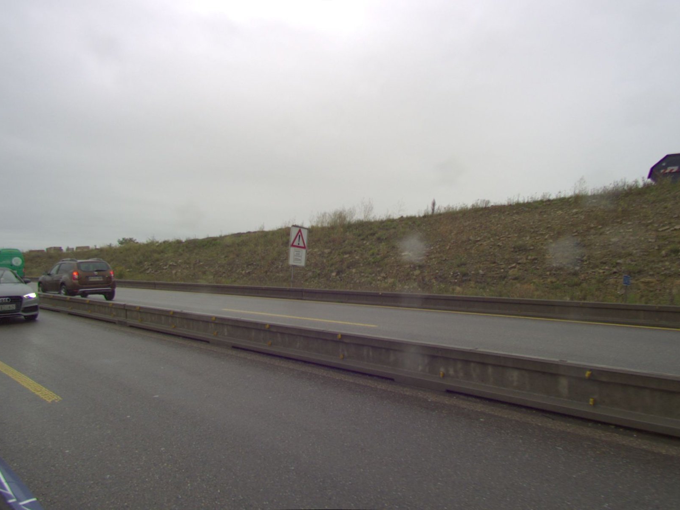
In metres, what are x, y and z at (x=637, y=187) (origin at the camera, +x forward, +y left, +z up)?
(22.10, -15.21, 3.38)

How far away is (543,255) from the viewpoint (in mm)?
19627

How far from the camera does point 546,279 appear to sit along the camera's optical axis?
57.9 feet

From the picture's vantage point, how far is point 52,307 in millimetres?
13445

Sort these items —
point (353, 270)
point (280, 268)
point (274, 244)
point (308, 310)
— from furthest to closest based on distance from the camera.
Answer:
point (274, 244), point (280, 268), point (353, 270), point (308, 310)

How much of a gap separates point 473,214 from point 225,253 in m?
20.5

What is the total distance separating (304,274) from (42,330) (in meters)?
17.7

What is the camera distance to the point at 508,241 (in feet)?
71.2

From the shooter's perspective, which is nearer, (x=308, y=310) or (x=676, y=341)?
(x=676, y=341)

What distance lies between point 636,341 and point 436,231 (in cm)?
1649

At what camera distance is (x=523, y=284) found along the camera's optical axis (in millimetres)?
16021

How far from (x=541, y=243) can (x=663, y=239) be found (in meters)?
4.55

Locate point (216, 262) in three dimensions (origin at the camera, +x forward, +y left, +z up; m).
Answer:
(34.83, 10.19, -0.63)

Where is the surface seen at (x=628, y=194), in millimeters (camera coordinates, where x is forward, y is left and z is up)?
(22115, -14800, 3030)

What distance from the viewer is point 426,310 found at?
13335 mm

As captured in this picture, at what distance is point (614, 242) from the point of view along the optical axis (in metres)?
18.4

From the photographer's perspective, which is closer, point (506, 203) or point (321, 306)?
point (321, 306)

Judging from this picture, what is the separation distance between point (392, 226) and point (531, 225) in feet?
29.7

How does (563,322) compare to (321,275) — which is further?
(321,275)

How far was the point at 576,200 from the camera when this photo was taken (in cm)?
2348

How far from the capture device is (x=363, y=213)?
31.9 meters

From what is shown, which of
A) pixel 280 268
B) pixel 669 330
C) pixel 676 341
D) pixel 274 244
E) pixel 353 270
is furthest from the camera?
pixel 274 244

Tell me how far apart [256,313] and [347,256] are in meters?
15.0
